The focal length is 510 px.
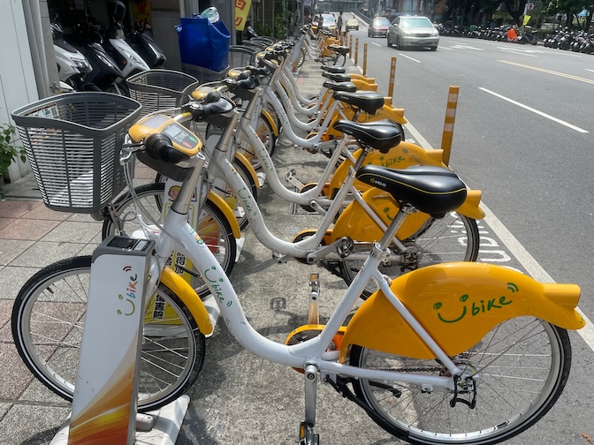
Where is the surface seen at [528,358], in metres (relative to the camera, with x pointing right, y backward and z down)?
(1.33, -2.93, 0.79)

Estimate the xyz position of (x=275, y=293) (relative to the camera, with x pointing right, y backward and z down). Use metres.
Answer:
(-0.16, -3.66, 0.51)

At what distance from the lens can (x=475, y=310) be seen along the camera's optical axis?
208 cm

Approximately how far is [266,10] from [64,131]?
2367 centimetres

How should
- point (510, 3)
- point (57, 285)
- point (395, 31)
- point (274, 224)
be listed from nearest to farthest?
point (57, 285) → point (274, 224) → point (395, 31) → point (510, 3)

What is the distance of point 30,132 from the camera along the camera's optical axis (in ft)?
6.32

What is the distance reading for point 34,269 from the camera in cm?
370

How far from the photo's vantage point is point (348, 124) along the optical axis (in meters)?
3.08

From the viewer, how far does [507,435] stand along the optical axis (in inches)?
92.0

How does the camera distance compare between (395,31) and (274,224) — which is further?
(395,31)

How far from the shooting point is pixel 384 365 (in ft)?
8.43

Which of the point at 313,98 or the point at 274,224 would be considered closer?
the point at 274,224

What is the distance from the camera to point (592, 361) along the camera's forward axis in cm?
300

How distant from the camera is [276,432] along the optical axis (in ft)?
8.10

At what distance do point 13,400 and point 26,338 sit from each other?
0.41 metres

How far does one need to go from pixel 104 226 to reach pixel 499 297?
234cm

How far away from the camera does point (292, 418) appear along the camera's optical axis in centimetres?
256

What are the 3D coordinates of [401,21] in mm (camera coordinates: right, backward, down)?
(5561, -26984, -10676)

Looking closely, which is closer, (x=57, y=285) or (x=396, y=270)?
(x=57, y=285)

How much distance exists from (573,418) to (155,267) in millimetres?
2213

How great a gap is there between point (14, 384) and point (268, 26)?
2253 centimetres

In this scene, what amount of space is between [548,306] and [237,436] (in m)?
1.52

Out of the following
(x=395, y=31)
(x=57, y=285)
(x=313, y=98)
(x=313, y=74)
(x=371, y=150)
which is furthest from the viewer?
(x=395, y=31)
